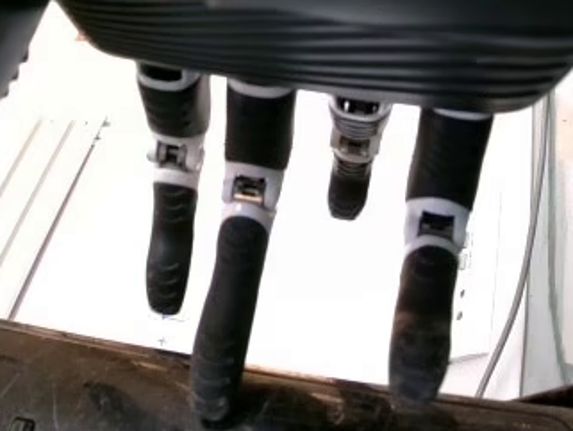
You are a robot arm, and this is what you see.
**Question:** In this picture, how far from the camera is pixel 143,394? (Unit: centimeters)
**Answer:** about 13.7 cm

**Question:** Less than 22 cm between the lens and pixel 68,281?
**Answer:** no

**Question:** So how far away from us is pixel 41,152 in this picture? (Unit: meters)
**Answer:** about 0.481 m

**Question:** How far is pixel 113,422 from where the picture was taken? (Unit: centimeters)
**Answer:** about 13.4 cm

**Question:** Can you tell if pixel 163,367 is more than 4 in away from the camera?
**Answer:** yes

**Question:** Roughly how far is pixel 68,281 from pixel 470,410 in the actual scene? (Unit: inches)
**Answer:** about 13.9 in

